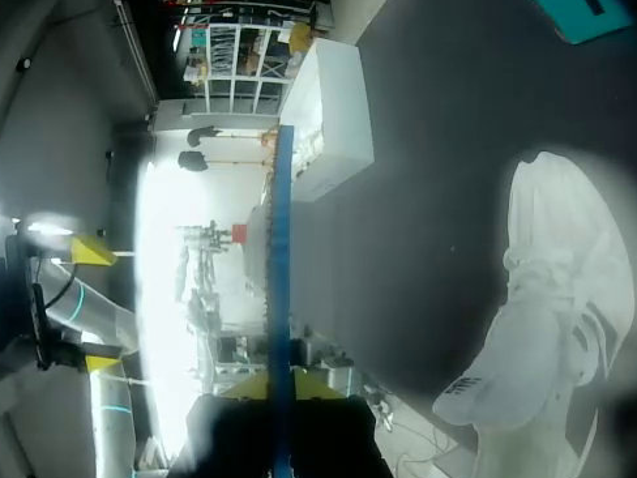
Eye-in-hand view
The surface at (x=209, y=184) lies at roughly 452 centimetres from the camera.
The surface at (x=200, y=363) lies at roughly 164 centimetres from the camera.
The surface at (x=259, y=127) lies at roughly 489 centimetres from the camera.
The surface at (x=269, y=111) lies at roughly 488 centimetres from the camera.
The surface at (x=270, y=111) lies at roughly 488 centimetres from the camera.
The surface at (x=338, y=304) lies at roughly 64 centimetres from the camera.
